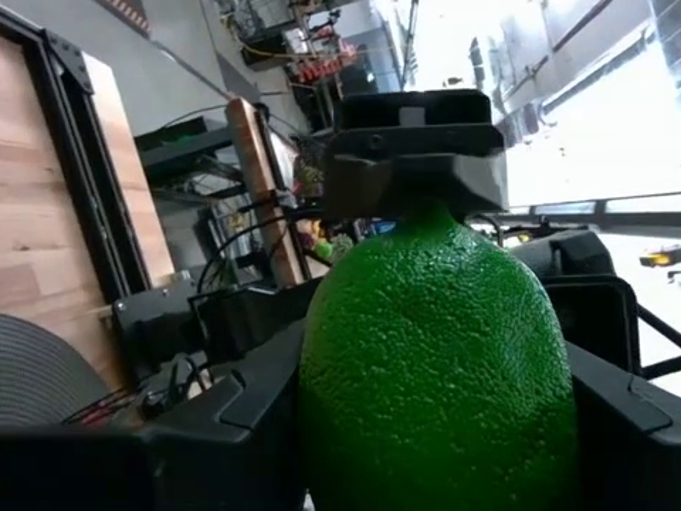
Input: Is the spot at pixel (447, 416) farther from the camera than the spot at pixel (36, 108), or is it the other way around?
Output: spot at pixel (36, 108)
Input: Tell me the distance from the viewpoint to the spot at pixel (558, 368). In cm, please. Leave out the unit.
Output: 7.4
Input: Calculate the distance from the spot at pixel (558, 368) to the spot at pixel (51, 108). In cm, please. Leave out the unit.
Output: 62.9
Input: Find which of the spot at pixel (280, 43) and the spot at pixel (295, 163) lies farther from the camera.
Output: spot at pixel (280, 43)
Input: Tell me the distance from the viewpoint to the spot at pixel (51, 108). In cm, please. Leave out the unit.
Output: 55.1
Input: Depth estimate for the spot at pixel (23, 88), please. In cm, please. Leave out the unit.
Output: 53.1
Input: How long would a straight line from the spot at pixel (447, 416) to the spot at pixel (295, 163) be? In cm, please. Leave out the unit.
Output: 199.6
